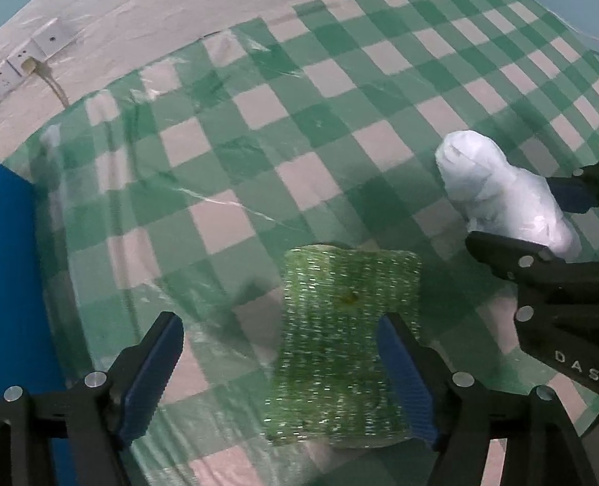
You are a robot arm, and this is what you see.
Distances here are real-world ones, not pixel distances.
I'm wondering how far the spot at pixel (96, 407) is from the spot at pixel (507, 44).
0.401 m.
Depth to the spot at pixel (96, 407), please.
0.057 m.
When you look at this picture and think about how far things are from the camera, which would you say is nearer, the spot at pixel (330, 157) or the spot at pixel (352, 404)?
The spot at pixel (352, 404).
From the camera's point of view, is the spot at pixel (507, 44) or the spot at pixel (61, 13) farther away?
The spot at pixel (61, 13).
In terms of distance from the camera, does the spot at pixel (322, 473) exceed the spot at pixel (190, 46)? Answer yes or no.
No.
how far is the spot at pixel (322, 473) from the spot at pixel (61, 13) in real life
0.854 m.
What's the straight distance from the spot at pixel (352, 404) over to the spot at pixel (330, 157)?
0.147 m.
